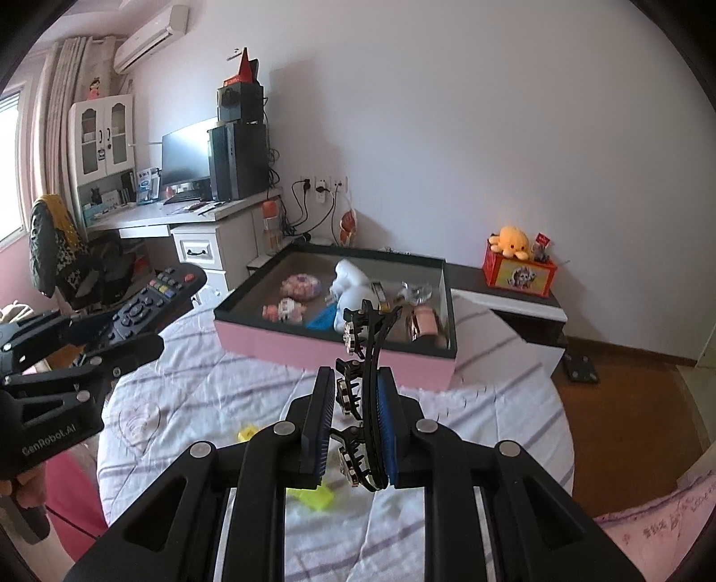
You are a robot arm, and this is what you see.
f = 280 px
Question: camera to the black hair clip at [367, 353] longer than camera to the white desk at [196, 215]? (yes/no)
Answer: no

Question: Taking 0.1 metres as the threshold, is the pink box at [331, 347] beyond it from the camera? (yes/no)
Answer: yes

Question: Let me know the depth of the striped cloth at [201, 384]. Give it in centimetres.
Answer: It's 27.3 centimetres away.

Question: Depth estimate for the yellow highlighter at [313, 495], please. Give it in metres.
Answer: I'd say 0.172 metres.

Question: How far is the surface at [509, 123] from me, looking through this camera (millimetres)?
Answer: Roughly 898 millimetres from the viewpoint.

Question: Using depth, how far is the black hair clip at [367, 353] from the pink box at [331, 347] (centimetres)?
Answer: My estimate is 16.3 centimetres.

